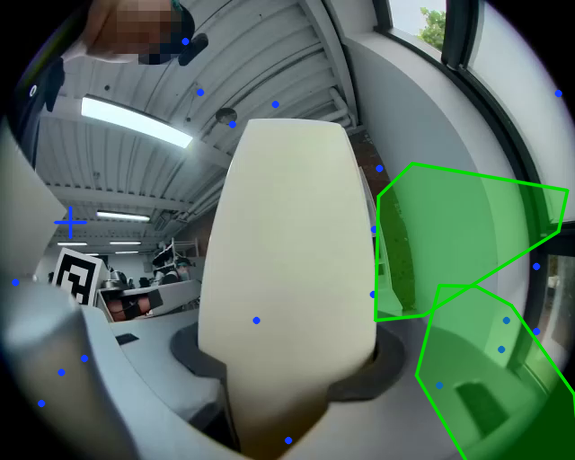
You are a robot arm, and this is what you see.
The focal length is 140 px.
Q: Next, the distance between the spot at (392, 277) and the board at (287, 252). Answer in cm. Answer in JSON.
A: {"result_cm": 170.1}
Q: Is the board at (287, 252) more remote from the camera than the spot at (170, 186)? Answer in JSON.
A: {"result": false}
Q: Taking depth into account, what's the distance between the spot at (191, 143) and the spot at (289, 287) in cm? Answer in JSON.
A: {"result_cm": 213.7}
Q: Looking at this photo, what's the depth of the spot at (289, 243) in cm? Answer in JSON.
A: {"result_cm": 6.1}
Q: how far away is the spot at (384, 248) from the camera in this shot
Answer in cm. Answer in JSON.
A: {"result_cm": 104.3}
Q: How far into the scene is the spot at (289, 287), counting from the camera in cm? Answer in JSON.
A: {"result_cm": 5.5}
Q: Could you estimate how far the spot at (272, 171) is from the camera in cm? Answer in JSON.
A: {"result_cm": 7.4}
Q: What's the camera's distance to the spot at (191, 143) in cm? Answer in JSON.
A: {"result_cm": 135.9}
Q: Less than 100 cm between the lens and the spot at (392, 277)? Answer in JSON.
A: {"result": false}
